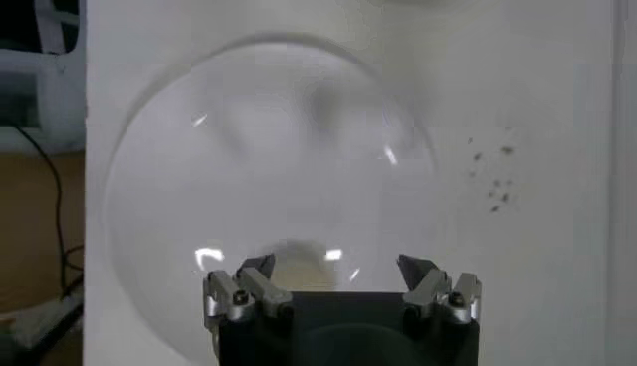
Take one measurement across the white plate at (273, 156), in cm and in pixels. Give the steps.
Actual span ≈ 31.5 cm
Edge pixels: (110, 248), (419, 130)
Apparent span = sqrt((419 - 110)^2 + (248 - 130)^2) = 331 px
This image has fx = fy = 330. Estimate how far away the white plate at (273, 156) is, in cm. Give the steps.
Distance from the camera = focal length * actual span / apparent span = 330 * 31.5 / 331 = 31.4 cm
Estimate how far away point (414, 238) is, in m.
0.35
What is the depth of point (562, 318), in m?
0.41
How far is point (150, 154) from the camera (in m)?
0.30
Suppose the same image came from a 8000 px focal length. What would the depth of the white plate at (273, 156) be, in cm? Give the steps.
Distance from the camera = focal length * actual span / apparent span = 8000 * 31.5 / 331 = 761.3 cm
